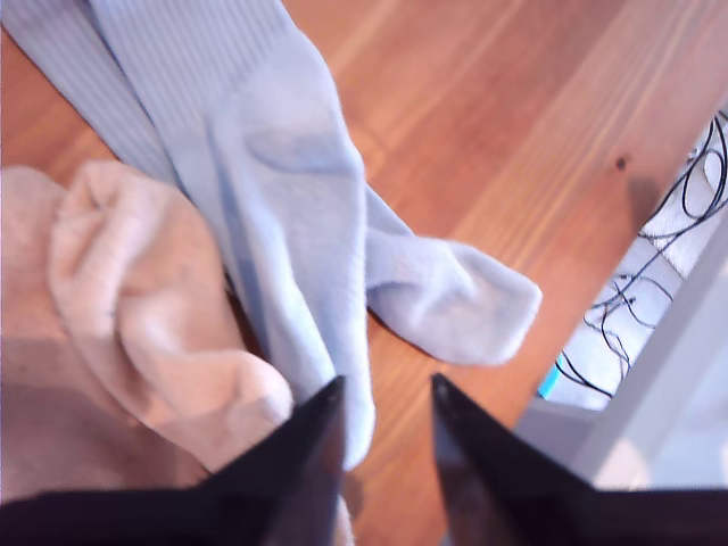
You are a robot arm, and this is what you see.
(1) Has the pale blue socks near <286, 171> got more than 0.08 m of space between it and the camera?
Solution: Yes.
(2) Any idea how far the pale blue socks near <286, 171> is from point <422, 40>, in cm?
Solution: 11 cm.
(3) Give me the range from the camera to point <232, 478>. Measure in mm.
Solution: 84 mm.
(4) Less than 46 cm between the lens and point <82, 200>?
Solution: Yes.
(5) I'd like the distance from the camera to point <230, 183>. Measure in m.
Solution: 0.18 m.
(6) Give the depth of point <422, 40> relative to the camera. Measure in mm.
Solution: 237 mm.
